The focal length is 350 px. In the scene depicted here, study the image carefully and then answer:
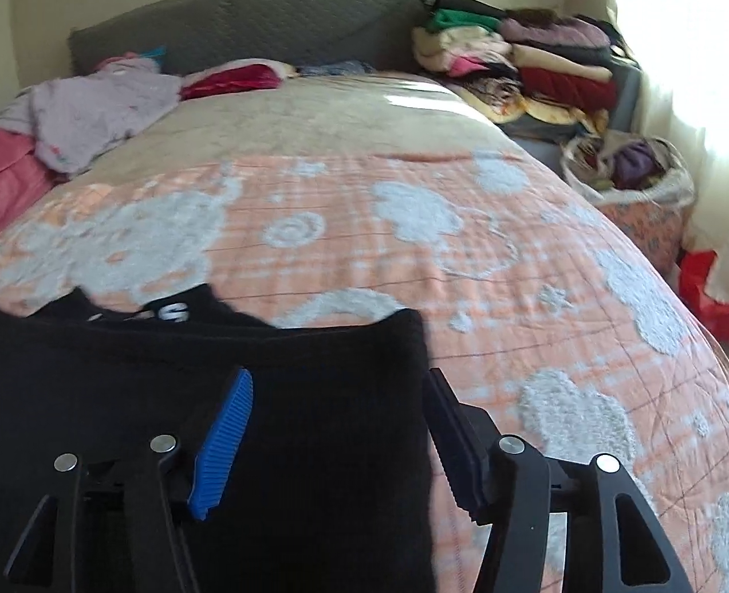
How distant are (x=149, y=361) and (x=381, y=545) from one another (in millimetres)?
172

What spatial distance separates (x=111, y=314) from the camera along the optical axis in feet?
0.73

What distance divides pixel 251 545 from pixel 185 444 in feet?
0.28

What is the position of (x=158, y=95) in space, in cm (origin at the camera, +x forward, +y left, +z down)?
(105.0, 80.1, -79.7)

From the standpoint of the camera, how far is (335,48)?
4.790ft

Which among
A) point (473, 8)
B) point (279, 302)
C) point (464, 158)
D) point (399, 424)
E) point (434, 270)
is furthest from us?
point (473, 8)

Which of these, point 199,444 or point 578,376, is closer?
point 199,444

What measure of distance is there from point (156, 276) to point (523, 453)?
1.030 ft

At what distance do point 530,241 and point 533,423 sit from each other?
0.21 meters

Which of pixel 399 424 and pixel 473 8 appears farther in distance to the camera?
pixel 473 8

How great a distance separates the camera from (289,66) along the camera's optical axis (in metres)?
1.33

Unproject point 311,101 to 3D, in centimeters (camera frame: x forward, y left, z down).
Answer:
(86.8, 14.1, -54.5)

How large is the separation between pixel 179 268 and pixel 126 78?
1308 millimetres

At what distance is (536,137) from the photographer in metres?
1.24

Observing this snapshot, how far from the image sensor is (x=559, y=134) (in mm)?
1217

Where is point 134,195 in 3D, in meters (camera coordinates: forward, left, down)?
(0.417, 0.332, -0.146)

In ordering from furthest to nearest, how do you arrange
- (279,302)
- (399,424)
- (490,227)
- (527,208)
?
(527,208) > (490,227) > (279,302) > (399,424)

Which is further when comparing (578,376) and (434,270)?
(434,270)

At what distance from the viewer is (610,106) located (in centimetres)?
110.7

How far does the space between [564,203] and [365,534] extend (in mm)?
449

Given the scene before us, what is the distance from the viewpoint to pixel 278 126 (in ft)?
2.19

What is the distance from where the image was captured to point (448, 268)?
0.950 ft

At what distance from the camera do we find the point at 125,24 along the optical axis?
118.5 cm
